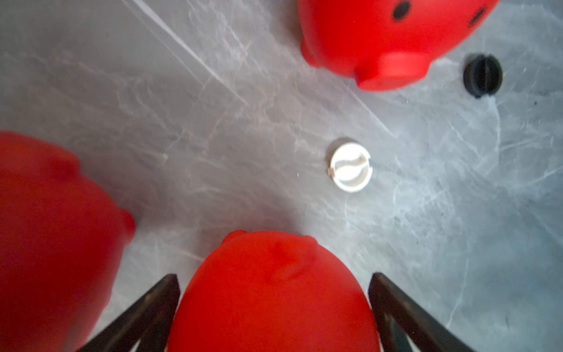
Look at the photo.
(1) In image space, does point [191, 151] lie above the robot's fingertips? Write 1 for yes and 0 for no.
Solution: 1
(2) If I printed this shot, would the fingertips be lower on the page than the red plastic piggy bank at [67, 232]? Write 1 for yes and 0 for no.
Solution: 1
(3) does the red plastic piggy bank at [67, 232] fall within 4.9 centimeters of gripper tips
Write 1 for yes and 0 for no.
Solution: 0
